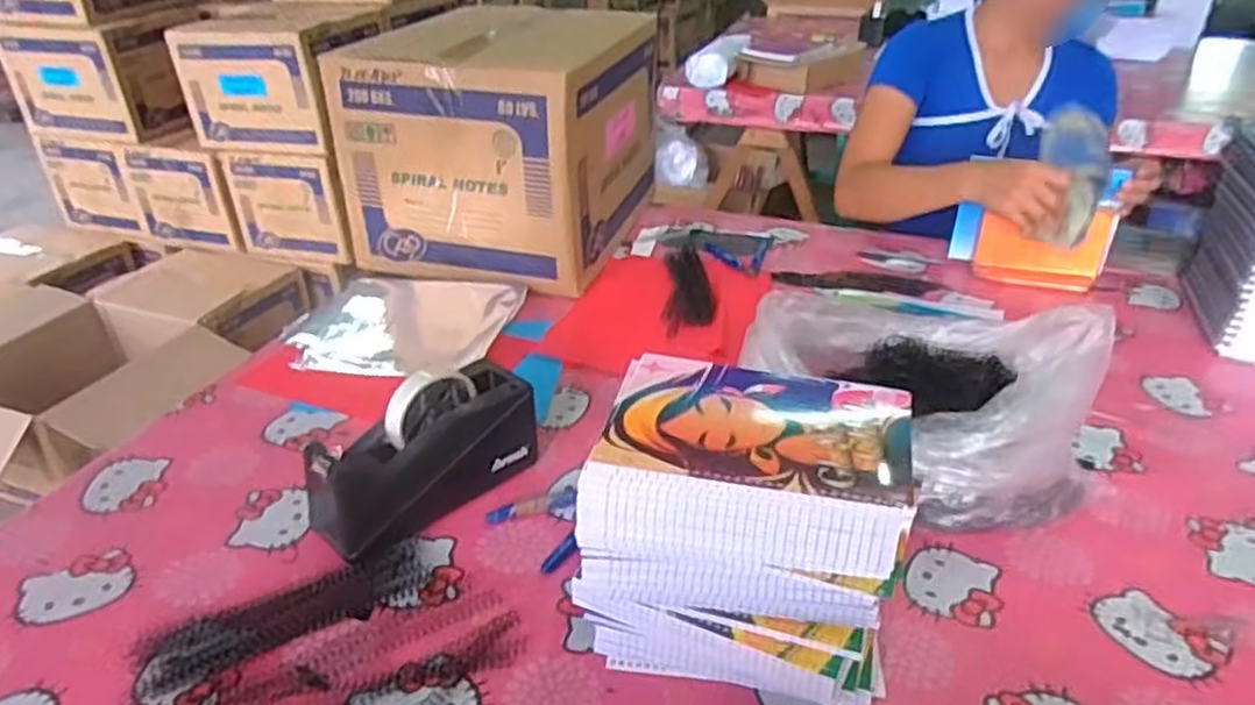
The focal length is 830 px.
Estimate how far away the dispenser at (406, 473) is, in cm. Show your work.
Endpoints: (308, 518), (532, 387)
Physical size: about 22.6 cm
Size in the image = sqrt((532 - 308)^2 + (518 - 387)^2) = 259 px
Depth = focal length * physical size / size in the image = 830 * 22.6 / 259 = 72.4 cm
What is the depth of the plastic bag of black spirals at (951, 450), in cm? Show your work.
Endpoints: (737, 360), (1102, 382)
Physical size: about 34.3 cm
Size in the image = sqrt((1102 - 737)^2 + (382 - 360)^2) = 366 px
Depth = focal length * physical size / size in the image = 830 * 34.3 / 366 = 77.8 cm
